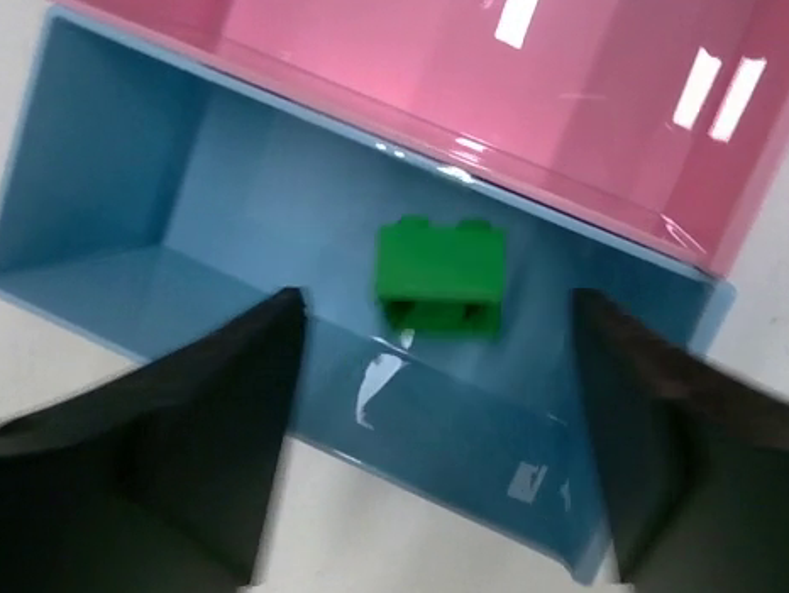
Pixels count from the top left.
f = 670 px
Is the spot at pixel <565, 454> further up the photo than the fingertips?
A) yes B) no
B
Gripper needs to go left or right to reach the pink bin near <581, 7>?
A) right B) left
A
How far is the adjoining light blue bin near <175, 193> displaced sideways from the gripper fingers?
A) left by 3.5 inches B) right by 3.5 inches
A
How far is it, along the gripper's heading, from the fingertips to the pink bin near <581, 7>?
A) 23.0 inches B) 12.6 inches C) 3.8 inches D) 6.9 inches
C
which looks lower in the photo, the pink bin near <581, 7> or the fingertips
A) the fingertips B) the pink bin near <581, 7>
A
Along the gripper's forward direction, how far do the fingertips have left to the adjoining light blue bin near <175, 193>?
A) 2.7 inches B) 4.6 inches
A
